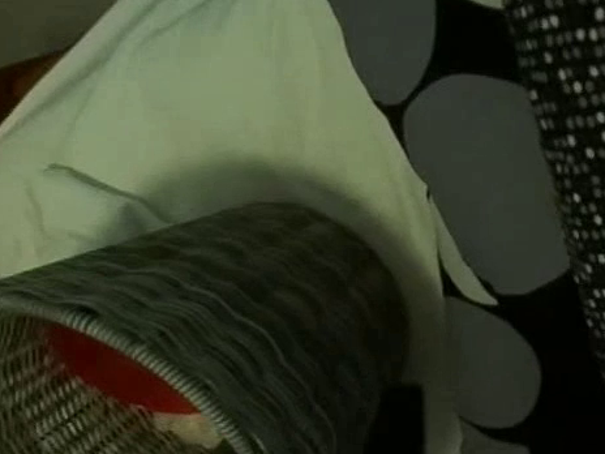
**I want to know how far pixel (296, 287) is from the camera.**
I'd estimate 57.3 centimeters.

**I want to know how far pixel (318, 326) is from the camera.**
I'd estimate 56.3 centimeters.

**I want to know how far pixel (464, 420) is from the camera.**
I'd estimate 63.9 centimeters.

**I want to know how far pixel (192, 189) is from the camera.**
I'd estimate 71.4 centimeters.

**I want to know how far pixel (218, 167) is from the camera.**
I'd estimate 69.7 centimeters.

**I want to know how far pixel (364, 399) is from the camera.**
I'd estimate 57.5 centimeters.

